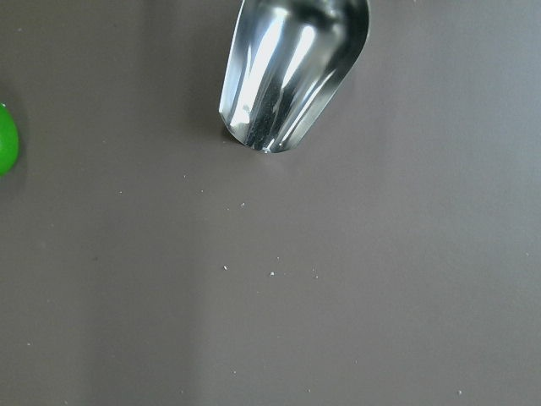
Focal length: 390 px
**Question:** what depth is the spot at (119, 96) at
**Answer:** 12.7in.

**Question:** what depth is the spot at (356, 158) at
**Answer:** 13.0in.

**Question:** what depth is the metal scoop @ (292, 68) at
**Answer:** 12.1in.

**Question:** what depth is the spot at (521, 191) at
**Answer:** 13.2in.

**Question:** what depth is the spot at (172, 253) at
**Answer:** 12.8in.

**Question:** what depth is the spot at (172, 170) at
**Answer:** 12.8in.

